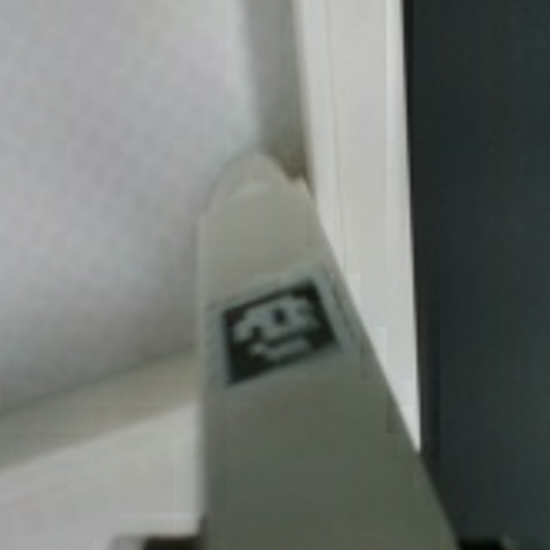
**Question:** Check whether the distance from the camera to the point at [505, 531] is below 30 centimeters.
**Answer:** Yes.

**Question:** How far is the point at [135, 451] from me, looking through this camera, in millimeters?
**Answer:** 166 millimeters.

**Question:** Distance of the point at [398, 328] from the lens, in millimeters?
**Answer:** 164 millimeters.

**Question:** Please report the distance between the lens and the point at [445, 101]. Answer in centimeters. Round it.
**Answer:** 18 centimeters.

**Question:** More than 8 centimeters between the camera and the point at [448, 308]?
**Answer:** Yes.

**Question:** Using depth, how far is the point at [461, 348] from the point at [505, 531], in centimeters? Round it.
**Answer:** 5 centimeters.

